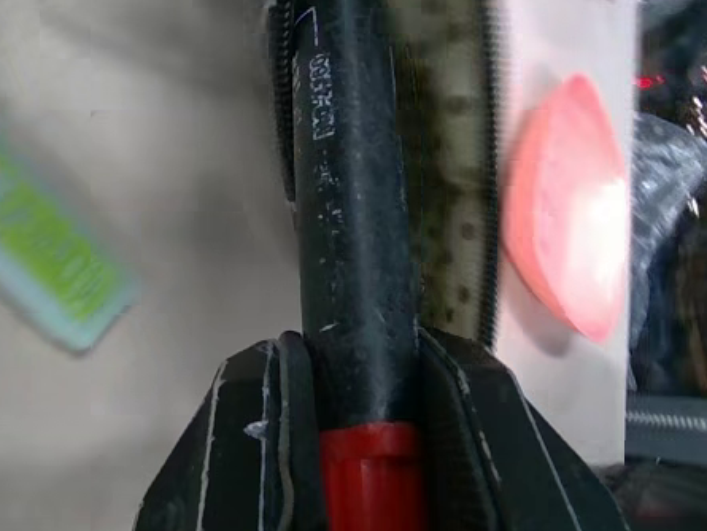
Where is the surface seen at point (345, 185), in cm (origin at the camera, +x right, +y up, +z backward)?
(-0.1, 1.3, -10.0)

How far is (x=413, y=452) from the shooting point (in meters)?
0.08

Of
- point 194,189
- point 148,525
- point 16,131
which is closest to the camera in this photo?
point 148,525

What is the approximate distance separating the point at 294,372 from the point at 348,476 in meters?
0.01

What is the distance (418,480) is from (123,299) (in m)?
0.12

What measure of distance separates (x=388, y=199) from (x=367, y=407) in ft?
0.11

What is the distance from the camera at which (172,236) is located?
0.628 feet

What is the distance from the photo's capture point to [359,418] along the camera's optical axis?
83 millimetres

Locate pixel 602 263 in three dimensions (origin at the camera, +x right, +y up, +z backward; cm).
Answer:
(16.9, 0.1, -44.7)

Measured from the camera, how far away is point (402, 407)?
0.277 feet

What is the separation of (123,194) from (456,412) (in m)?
0.14

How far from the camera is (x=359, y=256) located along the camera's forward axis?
0.10 meters

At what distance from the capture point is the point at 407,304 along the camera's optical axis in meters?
0.10

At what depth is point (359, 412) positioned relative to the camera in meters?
0.08

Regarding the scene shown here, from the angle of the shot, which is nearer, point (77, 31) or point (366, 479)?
point (366, 479)

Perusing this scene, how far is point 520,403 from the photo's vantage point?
7.5cm

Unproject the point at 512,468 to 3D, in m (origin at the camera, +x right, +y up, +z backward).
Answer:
(0.016, -0.021, -0.065)

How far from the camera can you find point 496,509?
0.206 ft

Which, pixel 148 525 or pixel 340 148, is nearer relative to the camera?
pixel 148 525

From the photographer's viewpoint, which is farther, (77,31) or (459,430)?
(77,31)

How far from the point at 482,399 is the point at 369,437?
1.6 centimetres

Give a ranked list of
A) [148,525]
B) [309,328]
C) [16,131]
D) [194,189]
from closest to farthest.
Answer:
[148,525] < [309,328] < [16,131] < [194,189]

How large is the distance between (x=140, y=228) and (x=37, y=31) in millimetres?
60
